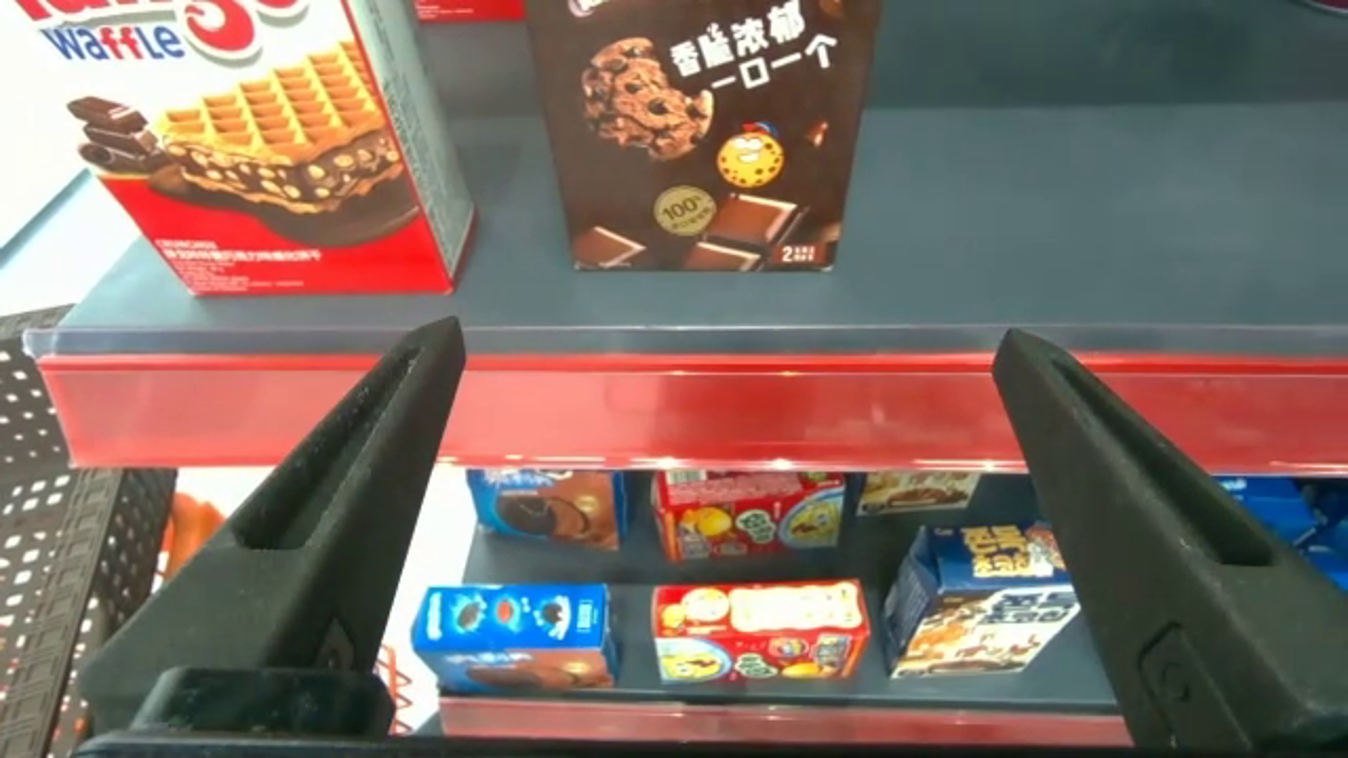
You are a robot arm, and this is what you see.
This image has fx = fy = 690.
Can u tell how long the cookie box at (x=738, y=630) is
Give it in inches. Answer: 5.8 inches
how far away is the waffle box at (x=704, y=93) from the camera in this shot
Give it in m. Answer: 0.187 meters
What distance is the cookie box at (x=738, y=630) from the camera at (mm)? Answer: 478 millimeters
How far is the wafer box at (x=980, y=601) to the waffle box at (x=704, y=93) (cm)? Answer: 37.8 centimeters
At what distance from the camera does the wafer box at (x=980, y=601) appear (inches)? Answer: 17.1 inches
